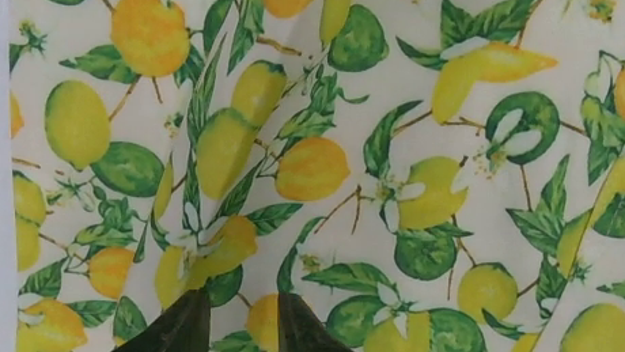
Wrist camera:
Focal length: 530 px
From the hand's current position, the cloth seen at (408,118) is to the right.
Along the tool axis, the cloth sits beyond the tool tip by 5.7 cm.
